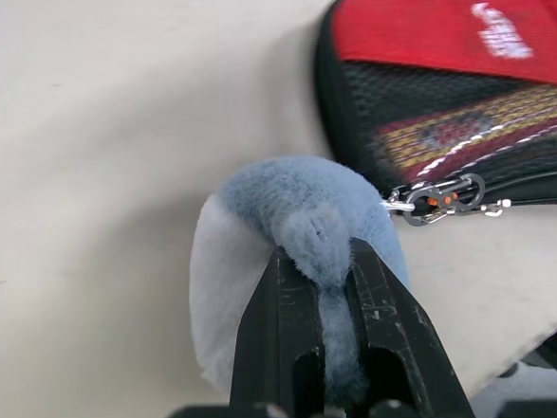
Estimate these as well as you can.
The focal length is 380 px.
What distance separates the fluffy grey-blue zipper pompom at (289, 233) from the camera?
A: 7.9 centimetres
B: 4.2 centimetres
A
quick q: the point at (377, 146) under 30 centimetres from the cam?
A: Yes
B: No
A
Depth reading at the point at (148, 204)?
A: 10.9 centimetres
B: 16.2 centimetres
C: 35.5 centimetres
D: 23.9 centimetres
B
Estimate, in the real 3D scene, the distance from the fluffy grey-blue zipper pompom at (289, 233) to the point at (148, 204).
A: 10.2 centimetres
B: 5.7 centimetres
A
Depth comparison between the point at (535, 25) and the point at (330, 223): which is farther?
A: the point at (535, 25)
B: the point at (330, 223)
A
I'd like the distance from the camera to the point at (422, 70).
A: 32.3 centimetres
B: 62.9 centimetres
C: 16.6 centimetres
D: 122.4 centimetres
C
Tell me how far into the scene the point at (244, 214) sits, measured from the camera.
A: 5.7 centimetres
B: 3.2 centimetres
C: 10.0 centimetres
C
